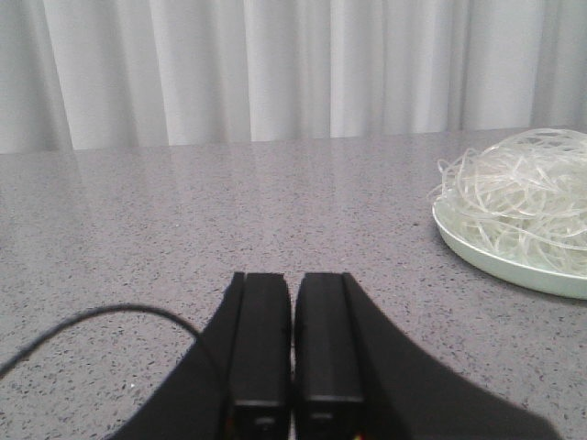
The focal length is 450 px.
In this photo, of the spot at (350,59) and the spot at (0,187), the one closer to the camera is the spot at (0,187).
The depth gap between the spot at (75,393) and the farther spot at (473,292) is 6.1 centimetres.
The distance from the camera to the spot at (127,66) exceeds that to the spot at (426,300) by 41.2 centimetres.
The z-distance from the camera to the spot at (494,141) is 62.5 centimetres.
